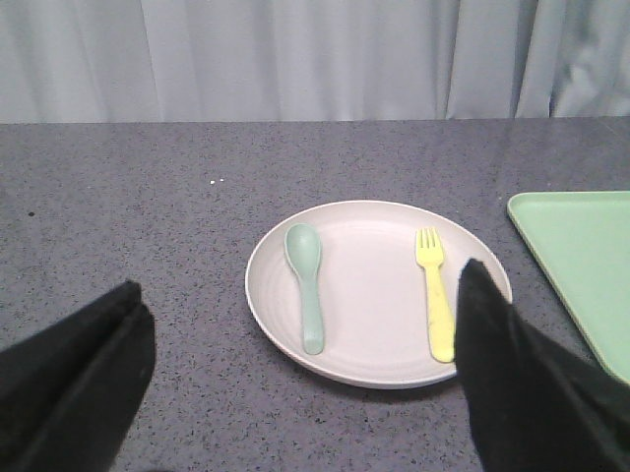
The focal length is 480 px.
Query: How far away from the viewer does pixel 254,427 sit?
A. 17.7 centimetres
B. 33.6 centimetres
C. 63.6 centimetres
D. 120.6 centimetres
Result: B
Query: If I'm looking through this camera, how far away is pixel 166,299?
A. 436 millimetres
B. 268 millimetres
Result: A
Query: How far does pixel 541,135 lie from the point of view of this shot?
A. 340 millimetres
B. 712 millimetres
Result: B
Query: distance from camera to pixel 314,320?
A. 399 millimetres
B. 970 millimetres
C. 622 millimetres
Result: A
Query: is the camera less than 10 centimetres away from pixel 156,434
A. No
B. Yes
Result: A
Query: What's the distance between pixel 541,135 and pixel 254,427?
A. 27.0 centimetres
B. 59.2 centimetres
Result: B
